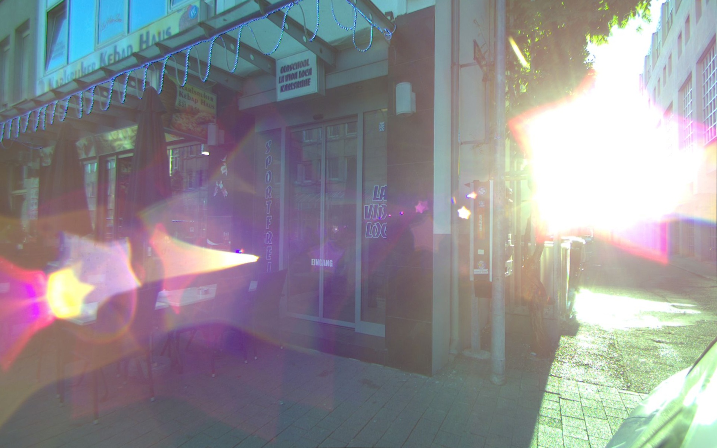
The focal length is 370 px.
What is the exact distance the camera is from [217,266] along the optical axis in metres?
5.13

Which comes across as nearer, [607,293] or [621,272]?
[607,293]

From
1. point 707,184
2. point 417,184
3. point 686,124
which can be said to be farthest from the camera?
point 686,124

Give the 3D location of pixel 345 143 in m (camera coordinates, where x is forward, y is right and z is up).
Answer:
(7.13, -0.15, 1.42)

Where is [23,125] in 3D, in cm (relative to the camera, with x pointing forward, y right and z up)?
(671, -597, 164)

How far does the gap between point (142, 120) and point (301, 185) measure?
329 cm

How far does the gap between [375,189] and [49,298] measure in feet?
22.6

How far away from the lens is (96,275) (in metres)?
5.24

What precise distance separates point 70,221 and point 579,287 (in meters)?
11.6

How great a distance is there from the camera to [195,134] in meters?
5.13

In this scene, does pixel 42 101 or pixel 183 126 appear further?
pixel 42 101

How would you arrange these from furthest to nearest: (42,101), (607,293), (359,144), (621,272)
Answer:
(621,272) > (607,293) > (42,101) > (359,144)

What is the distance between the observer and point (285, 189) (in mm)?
5228

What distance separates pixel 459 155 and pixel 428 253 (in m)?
1.16

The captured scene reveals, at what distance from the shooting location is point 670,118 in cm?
2726

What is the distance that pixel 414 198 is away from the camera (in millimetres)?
3747

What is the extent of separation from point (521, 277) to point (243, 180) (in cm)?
447

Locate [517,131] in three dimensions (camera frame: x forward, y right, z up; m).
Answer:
(5.33, 2.35, 1.22)

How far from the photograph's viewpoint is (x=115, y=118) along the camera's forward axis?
23.6 ft

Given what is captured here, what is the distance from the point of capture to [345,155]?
712cm

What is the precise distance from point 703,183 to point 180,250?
24503 millimetres

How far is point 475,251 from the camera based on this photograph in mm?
3934
